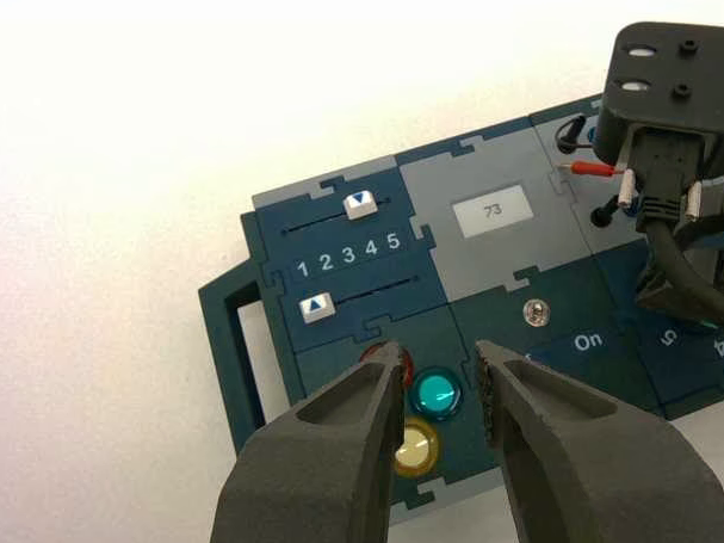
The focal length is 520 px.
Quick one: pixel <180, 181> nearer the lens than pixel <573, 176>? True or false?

False.

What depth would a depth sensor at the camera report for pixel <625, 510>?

~66 millimetres.

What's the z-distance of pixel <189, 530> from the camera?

~377 millimetres.

